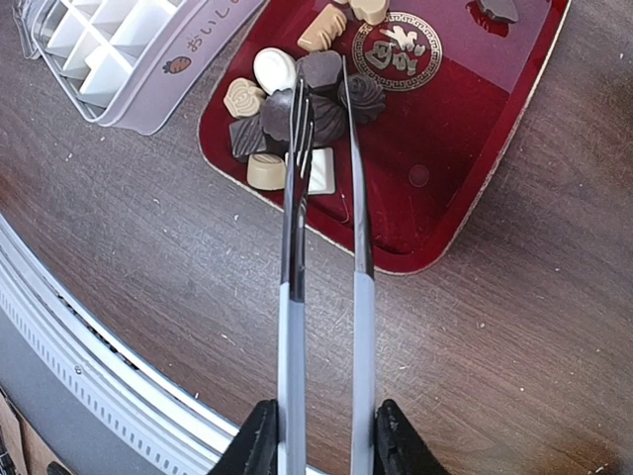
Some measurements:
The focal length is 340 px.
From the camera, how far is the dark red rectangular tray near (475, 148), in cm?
17.7
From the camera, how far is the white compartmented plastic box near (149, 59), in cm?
16.3
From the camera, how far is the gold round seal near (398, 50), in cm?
17.9
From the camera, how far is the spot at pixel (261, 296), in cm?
21.8
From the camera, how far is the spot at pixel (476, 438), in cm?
19.6
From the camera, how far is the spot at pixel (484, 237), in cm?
18.3
